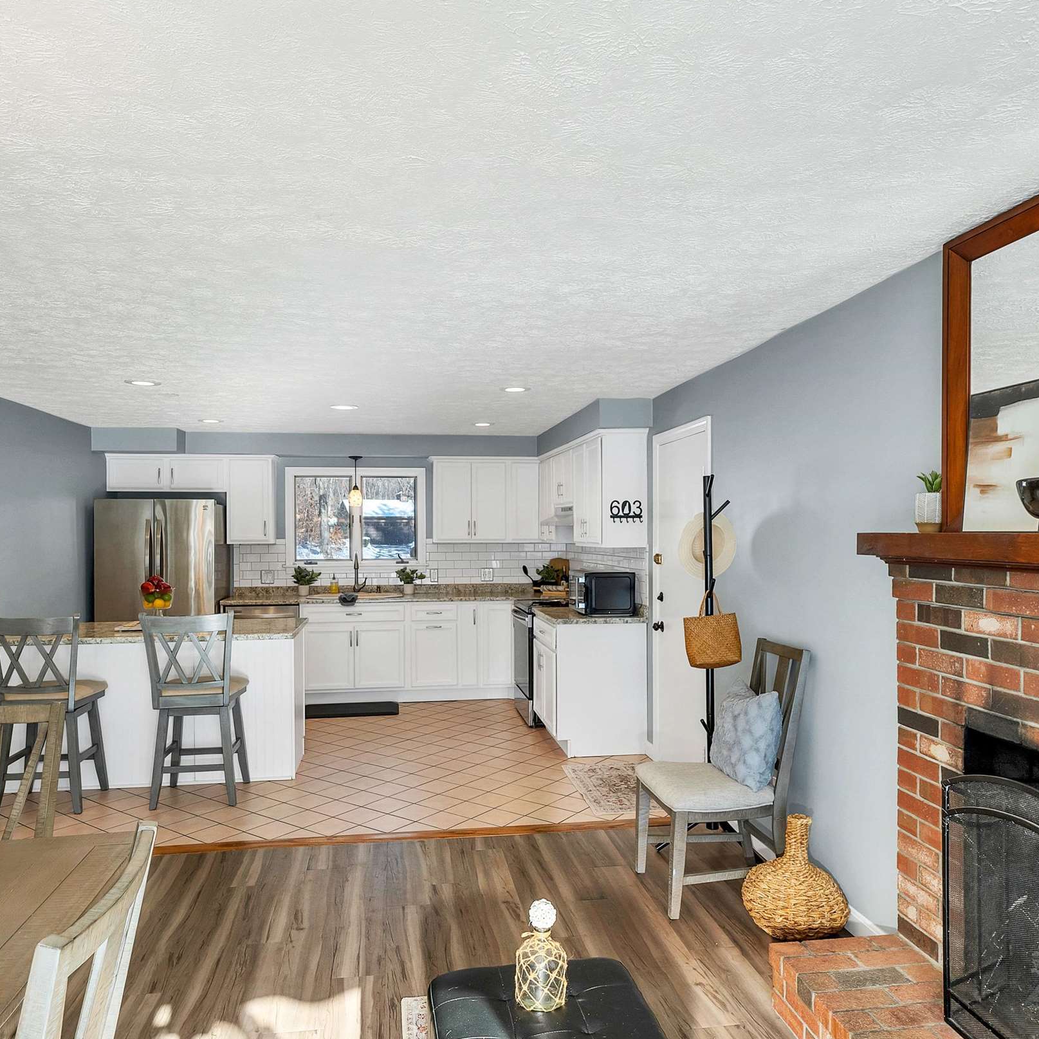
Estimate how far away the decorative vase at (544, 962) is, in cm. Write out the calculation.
Opposite edges: (541, 899), (540, 1012)
Actual span ≈ 26.7 cm
Apparent span = √((541 - 540)² + (1012 - 899)²) = 113 px
Focal length ≈ 770 px
Distance from the camera = focal length · actual span / apparent span = 770 · 26.7 / 113 = 181.9 cm
